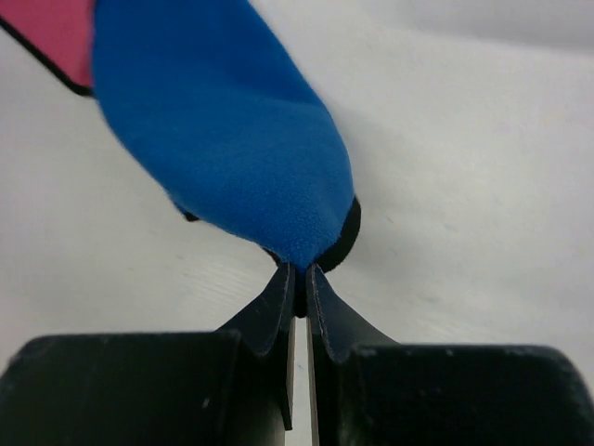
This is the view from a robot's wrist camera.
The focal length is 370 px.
Q: How far away from the viewer does the spot at pixel (293, 288) sit?
[1] 18.2cm
[2] 11.7cm
A: 2
Q: How far away from the viewer does the spot at pixel (423, 241) sit?
[1] 29.6cm
[2] 18.2cm
A: 1
Q: How far away from the viewer does the spot at pixel (464, 273) sit?
[1] 29.1cm
[2] 44.4cm
A: 1
Q: How far away from the viewer does the spot at pixel (307, 41) sit?
[1] 31.1cm
[2] 20.9cm
A: 1
